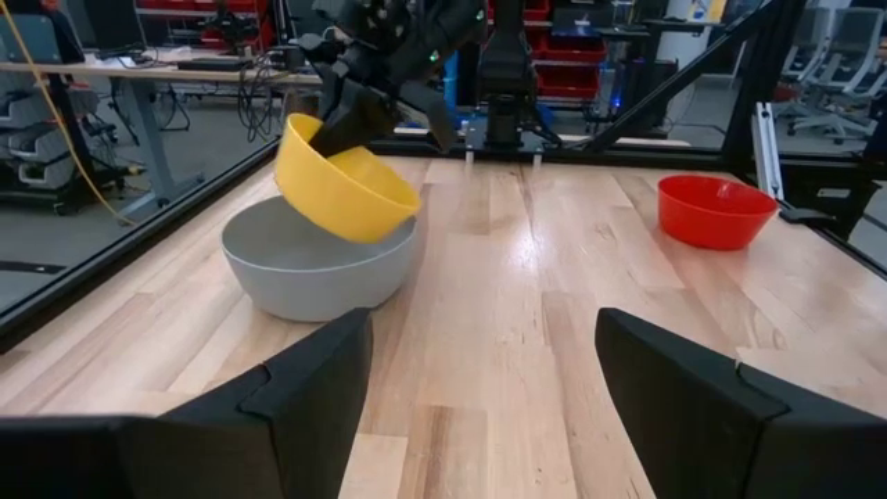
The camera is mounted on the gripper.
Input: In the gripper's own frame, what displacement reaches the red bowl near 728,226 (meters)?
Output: The fingertips will meet the red bowl near 728,226 after a gripper-frame move of 0.28 meters right, 0.08 meters down and 0.34 meters forward.
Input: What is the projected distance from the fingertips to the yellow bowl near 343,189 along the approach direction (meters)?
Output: The yellow bowl near 343,189 lies ahead of the gripper tips, along the gripper axis, by 0.21 meters.
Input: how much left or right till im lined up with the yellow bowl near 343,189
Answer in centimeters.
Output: The left/right gap between the gripper fingers and the yellow bowl near 343,189 measures 8 centimeters left.
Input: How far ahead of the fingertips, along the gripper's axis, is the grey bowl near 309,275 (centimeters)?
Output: The forward offset of the grey bowl near 309,275 from the gripper's fingertips along the gripper's axis is 19 centimeters.
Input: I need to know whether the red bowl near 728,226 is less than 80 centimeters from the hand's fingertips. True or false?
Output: true
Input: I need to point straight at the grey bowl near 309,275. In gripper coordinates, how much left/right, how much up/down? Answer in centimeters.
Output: To line the gripper up with the grey bowl near 309,275 in its own frame, it should move 11 centimeters left and 6 centimeters down.
